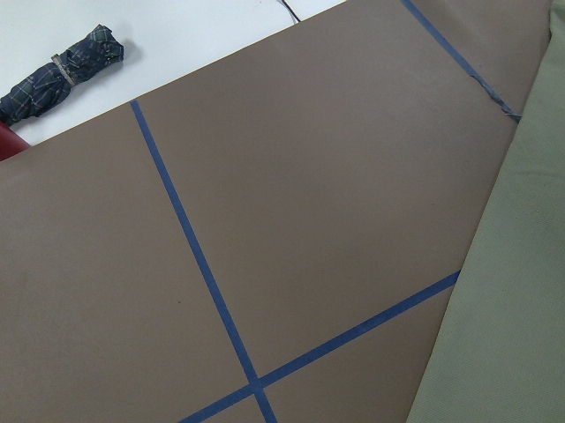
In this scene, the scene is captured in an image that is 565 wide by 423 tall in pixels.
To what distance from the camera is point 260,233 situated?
1.513ft

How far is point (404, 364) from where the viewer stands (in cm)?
39.5

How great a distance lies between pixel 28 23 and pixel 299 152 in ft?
2.062

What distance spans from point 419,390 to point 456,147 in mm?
271

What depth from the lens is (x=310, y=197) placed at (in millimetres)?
472

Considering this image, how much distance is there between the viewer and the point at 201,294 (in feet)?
1.447

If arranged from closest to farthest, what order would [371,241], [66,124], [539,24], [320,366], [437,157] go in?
[320,366], [371,241], [437,157], [539,24], [66,124]

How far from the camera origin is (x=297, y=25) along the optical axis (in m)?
0.573

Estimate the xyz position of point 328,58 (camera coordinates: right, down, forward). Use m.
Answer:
(0.061, -0.207, 0.546)

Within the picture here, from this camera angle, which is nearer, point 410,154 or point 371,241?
point 371,241

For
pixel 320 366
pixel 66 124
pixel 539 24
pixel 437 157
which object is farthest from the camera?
pixel 66 124

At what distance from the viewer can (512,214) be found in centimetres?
44.0

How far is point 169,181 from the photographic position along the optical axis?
498 millimetres

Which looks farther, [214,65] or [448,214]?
[214,65]

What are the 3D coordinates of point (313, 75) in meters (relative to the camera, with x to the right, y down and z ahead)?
(0.040, -0.182, 0.538)

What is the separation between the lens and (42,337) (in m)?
0.440

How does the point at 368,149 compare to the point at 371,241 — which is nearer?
the point at 371,241

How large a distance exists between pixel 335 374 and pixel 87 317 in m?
0.270

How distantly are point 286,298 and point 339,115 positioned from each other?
235mm

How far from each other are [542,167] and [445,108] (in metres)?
0.127

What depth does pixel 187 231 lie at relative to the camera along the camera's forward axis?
471 millimetres

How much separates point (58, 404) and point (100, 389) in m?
0.044

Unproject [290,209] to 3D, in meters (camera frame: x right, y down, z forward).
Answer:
(0.009, -0.005, 0.469)
